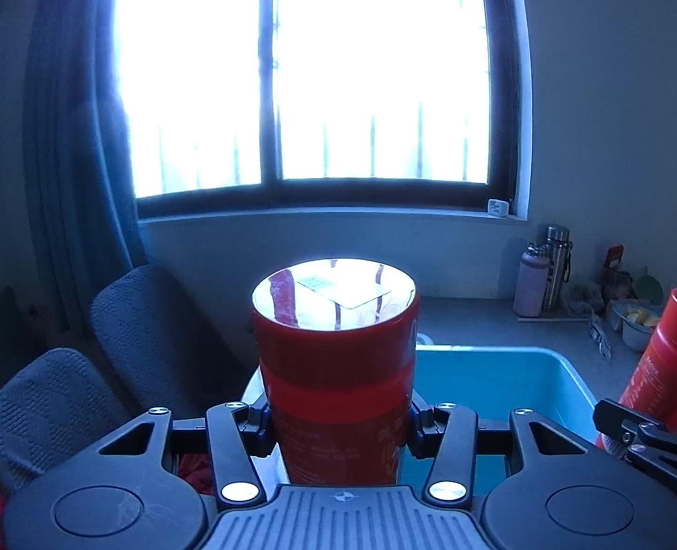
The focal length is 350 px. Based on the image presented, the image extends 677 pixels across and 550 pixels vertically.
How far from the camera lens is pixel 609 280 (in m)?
0.82

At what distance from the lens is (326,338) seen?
79 millimetres

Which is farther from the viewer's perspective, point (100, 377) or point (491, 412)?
point (100, 377)

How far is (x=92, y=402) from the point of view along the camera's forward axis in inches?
22.70

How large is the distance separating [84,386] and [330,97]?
0.99 metres

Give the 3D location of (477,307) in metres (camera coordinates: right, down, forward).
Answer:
(0.372, 0.083, 0.890)

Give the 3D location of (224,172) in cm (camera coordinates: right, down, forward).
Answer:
(-36.6, -33.6, 107.0)

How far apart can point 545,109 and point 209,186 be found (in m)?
1.02

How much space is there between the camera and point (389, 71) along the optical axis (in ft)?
3.03

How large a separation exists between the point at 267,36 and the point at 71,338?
1.09m

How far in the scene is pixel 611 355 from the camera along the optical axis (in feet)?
2.07

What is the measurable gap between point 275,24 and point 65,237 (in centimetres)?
86.0

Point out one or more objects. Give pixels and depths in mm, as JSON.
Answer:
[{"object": "red jar", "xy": [335, 355], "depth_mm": 81}, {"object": "blue bin", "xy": [514, 380], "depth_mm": 384}]

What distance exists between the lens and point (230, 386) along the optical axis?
3.343 ft

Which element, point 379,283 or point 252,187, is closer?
point 379,283

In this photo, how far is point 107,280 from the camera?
86.8 centimetres

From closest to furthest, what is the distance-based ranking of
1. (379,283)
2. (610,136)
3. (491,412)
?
(379,283) → (491,412) → (610,136)

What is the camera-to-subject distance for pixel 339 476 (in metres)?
0.10
